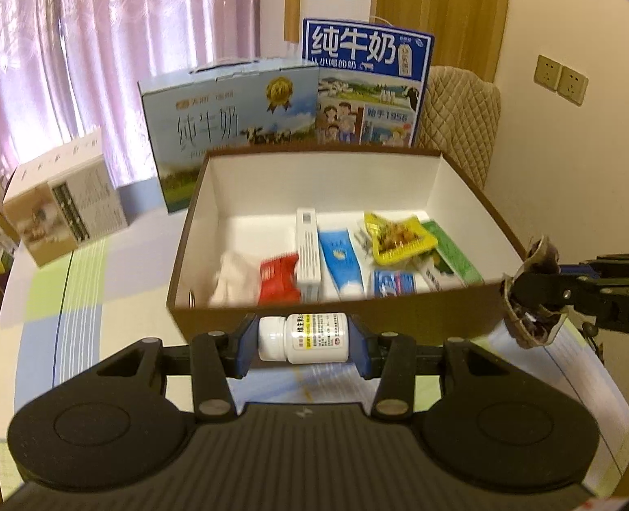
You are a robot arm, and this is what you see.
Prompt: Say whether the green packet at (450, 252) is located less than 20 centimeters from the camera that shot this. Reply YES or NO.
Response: NO.

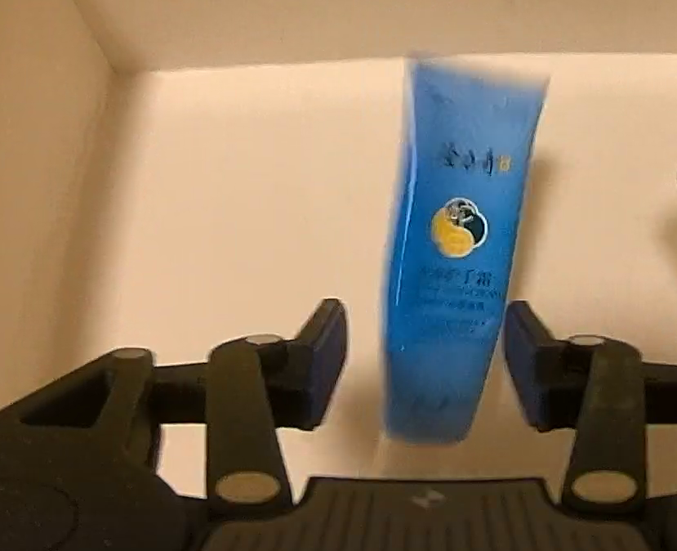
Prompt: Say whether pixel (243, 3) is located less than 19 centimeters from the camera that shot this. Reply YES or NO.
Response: NO.

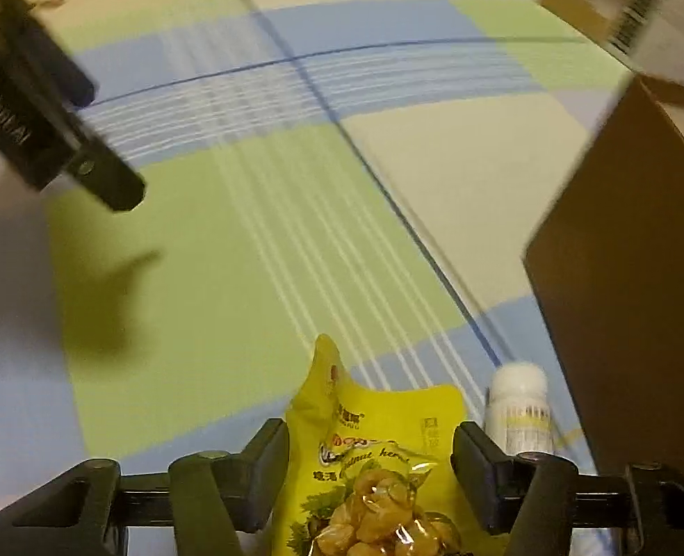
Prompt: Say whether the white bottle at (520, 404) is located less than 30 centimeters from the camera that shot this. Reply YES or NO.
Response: YES.

